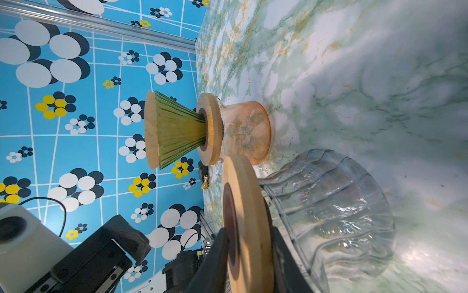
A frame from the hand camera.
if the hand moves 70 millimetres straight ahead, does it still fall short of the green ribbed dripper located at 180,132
Yes
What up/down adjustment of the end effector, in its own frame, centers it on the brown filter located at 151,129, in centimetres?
You'd move 2.1 centimetres up.
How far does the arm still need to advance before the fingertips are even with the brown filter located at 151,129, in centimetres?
Approximately 10.1 centimetres.
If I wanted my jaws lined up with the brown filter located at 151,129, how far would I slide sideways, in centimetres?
Approximately 10.1 centimetres to the left.
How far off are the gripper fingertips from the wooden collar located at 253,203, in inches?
About 1.0 inches straight-line.
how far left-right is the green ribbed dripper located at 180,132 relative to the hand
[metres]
0.079 metres to the left or so.
